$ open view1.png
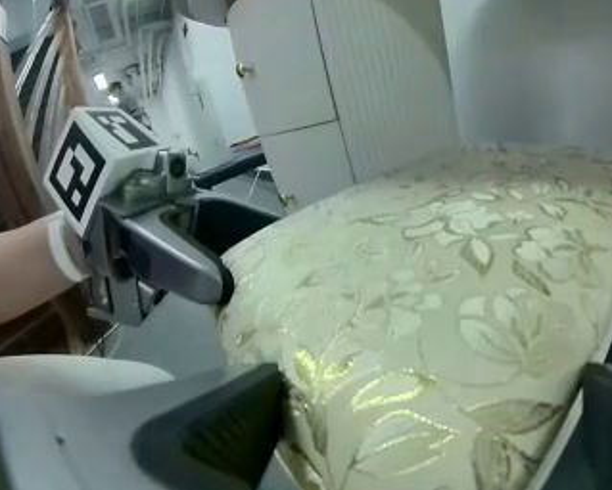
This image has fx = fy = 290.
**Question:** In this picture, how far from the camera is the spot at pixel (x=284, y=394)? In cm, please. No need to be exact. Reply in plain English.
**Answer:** It's about 12 cm away.

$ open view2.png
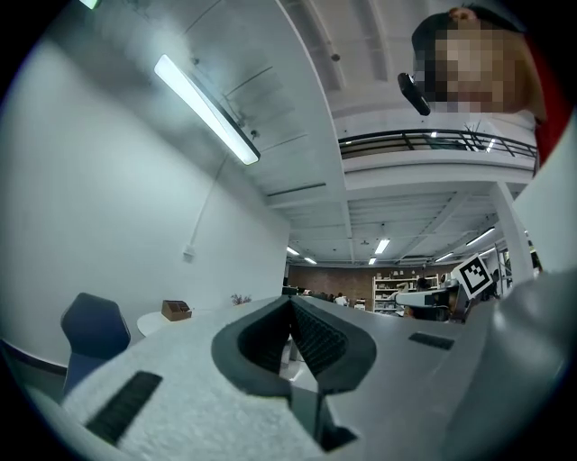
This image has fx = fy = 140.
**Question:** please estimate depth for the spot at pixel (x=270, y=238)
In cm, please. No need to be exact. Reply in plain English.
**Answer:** 244 cm, roughly.

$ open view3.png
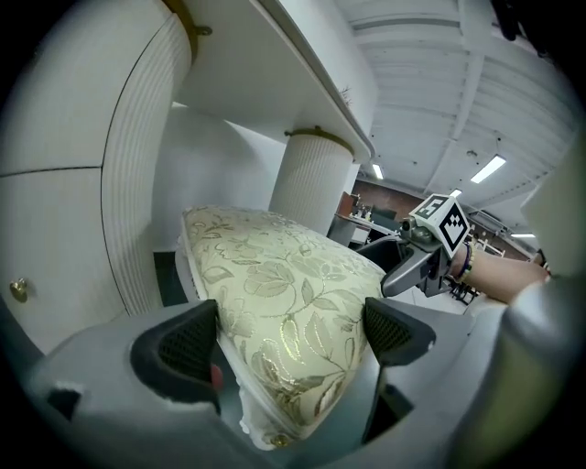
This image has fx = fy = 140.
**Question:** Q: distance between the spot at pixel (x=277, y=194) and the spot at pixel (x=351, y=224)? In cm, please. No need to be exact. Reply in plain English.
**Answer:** Estimated: 106 cm.

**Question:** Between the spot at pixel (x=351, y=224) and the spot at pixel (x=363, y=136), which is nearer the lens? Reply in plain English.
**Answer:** That's the spot at pixel (x=363, y=136).

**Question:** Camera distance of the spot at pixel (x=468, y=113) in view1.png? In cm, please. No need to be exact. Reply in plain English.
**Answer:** About 66 cm from the camera.

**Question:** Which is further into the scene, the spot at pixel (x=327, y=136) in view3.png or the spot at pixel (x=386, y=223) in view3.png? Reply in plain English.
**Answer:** That's the spot at pixel (x=386, y=223) in view3.png.

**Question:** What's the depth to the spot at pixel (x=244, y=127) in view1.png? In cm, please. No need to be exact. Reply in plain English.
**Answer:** That's 244 cm.

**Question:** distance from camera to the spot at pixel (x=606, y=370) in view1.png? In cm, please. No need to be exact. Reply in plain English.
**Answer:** 4 cm from the camera.

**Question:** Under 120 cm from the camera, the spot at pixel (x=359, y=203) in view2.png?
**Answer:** nope

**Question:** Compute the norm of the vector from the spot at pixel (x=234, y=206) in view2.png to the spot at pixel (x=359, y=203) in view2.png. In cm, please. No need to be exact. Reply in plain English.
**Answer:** 203 cm or so.

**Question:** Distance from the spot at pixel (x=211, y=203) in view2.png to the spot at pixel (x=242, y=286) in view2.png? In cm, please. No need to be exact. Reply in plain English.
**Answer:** Close to 118 cm.

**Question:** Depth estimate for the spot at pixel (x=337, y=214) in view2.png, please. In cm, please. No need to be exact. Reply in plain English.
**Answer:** I'd estimate 272 cm.

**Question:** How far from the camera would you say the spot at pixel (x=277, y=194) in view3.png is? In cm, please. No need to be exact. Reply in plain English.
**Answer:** Somewhere near 52 cm.

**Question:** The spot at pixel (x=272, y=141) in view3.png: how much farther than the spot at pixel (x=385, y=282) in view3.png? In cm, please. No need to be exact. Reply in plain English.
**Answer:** 55 cm behind.

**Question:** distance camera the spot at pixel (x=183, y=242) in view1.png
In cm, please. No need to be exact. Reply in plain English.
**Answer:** 19 cm from the camera.

